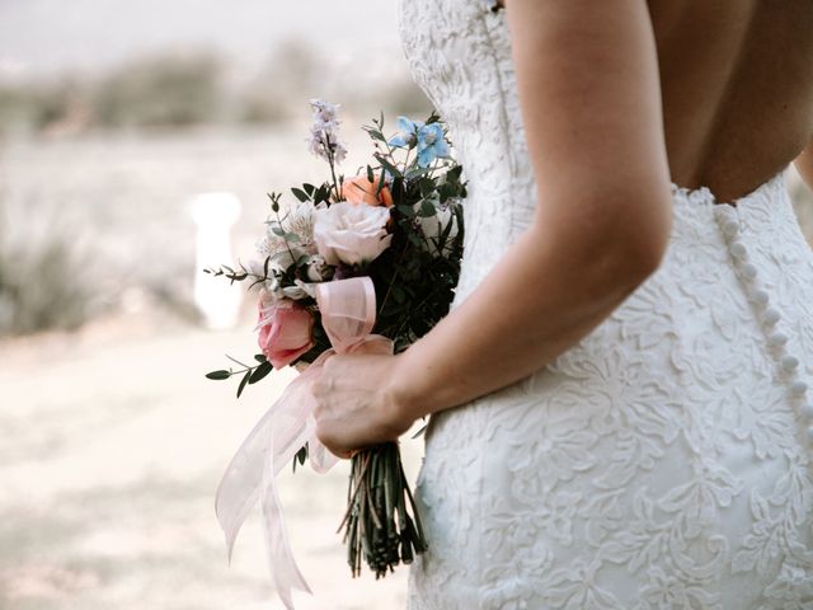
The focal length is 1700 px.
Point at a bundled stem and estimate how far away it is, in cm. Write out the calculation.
Position in the image: (380, 512)
Edges: (377, 445), (384, 575)
Size in the image = √((384 − 377)² + (575 − 445)²) = 130 px
Real size ≈ 10.5 cm
Depth = focal length × real size / size in the image = 1700 × 10.5 / 130 = 137.3 cm
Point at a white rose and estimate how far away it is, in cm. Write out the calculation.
Position in the image: (351, 233)
Edges: (314, 235), (391, 235)
Size in the image = 391 − 314 = 77 px
Real size ≈ 6.4 cm
Depth = focal length × real size / size in the image = 1700 × 6.4 / 77 = 141.3 cm
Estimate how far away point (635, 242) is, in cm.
116.4
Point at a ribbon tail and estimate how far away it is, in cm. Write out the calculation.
Position in the image: (258, 449)
Edges: (220, 525), (319, 367)
Size in the image = √((319 − 220)² + (525 − 367)²) = 186 px
Real size ≈ 16.7 cm
Depth = focal length × real size / size in the image = 1700 × 16.7 / 186 = 152.6 cm
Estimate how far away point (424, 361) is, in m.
1.271
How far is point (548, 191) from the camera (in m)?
1.169
